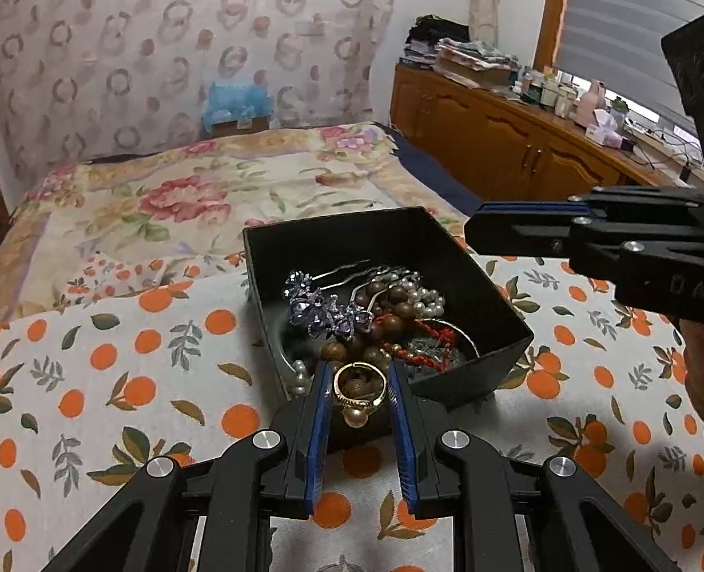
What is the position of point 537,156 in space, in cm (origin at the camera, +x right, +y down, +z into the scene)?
(76.2, -53.6, 123.9)

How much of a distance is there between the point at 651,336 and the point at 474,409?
0.228 m

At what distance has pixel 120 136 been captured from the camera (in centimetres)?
147.9

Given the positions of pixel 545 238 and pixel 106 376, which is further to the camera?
pixel 106 376

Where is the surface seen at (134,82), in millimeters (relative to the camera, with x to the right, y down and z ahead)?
(-1131, -1042, 1331)

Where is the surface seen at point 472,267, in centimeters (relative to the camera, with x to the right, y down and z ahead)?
(7.3, -1.1, 20.6)

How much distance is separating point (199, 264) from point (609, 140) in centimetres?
143.5

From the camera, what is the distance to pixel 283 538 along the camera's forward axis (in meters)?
0.132

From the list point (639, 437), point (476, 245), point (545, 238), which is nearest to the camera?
point (545, 238)

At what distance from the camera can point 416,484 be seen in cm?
7.0

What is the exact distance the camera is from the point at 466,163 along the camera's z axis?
163.1 cm

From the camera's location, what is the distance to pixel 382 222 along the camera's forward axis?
0.240m

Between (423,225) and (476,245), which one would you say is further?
(423,225)

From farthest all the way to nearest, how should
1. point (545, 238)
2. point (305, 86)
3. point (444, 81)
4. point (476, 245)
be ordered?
point (305, 86) > point (444, 81) > point (476, 245) > point (545, 238)

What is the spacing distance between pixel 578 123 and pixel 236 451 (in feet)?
5.747

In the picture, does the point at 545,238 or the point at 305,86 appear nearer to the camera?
the point at 545,238

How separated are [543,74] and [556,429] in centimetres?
188.0

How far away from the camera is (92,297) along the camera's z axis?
21.36 inches

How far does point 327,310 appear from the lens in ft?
0.633

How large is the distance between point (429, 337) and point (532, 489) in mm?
155

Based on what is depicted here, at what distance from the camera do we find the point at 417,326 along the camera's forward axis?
0.711 ft

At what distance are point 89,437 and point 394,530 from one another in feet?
0.576

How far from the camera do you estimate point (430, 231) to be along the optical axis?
238mm
